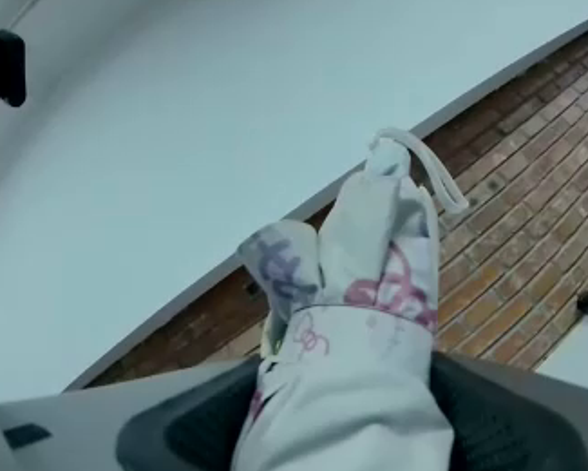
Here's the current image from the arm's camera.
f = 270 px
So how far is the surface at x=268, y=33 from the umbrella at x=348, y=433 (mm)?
1071
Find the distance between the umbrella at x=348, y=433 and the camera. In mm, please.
70
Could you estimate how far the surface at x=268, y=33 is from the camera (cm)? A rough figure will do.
82
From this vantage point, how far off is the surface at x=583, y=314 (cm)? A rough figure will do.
46
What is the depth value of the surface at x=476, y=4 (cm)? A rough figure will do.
63
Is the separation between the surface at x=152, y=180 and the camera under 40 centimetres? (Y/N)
N.
